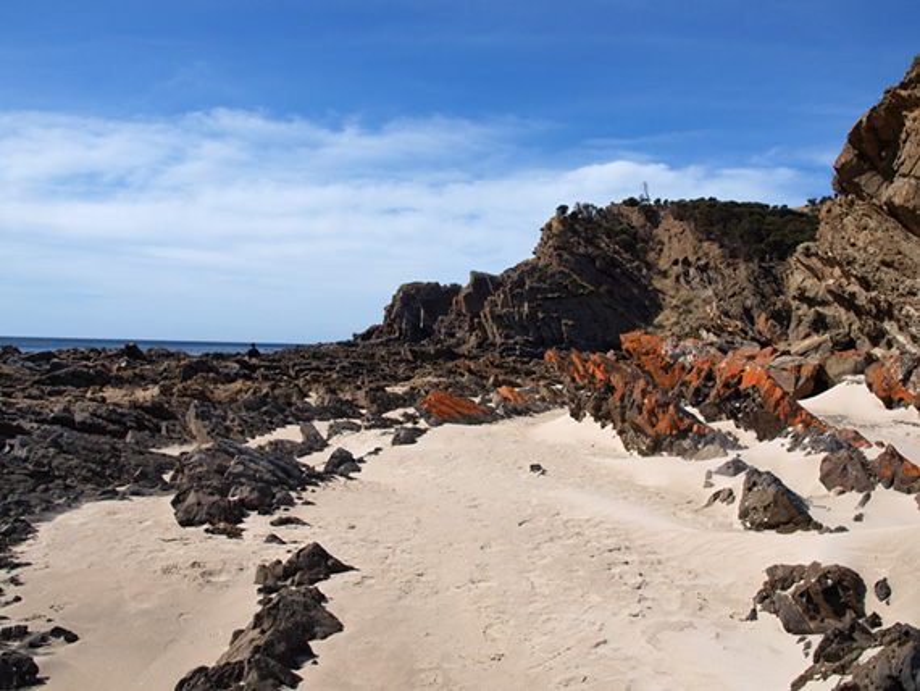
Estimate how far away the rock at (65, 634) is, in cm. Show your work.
Edges: (49, 629), (78, 640)
True size ≈ 24.9 cm
Size in pixels = √((78 − 49)² + (640 − 629)²) = 31 px
Focal length ≈ 620 px
Distance from the camera = focal length × true size / size in pixels = 620 × 24.9 / 31 = 498.0 cm
